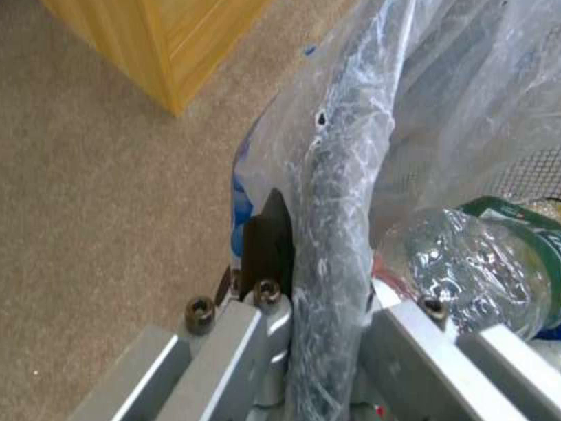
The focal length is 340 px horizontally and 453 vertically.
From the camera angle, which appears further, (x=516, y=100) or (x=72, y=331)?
(x=72, y=331)

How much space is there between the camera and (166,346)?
3.09 inches

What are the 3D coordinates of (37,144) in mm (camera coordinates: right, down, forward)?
(-419, -86, 546)

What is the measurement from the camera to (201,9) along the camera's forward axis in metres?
0.534

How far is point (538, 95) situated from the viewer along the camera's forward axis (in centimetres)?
17.7

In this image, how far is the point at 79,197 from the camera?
1.678ft

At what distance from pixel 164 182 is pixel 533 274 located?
478mm

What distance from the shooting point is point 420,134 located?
18.1 centimetres

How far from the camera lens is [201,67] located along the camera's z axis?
569 millimetres

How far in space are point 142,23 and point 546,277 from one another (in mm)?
481

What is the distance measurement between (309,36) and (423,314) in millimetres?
616

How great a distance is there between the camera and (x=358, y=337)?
0.307 feet

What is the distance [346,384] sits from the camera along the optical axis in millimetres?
92

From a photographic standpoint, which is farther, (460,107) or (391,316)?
(460,107)

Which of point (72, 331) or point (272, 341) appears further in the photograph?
point (72, 331)

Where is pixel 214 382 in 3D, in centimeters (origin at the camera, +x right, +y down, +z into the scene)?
(-1.4, 2.8, 7.1)

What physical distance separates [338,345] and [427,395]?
0.077 ft
